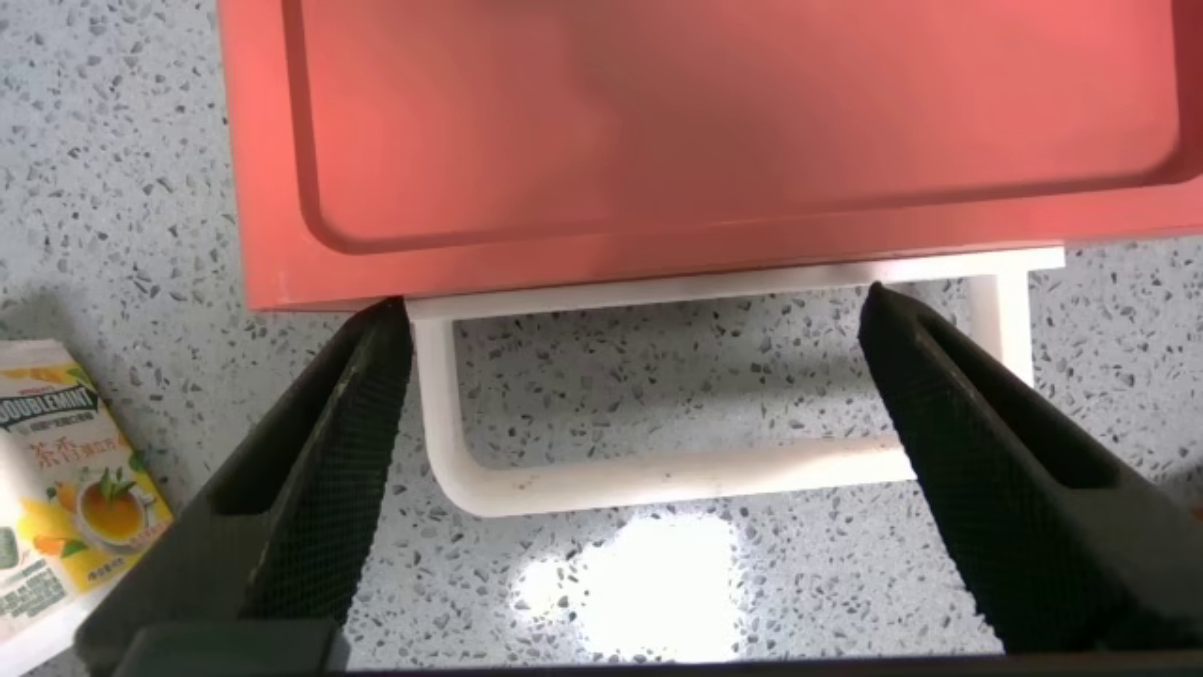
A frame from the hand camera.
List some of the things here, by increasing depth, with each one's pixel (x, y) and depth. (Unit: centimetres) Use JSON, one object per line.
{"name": "red plastic tray", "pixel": [382, 147], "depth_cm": 11.3}
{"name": "yellow Doublemint packet", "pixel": [79, 508], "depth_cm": 15.7}

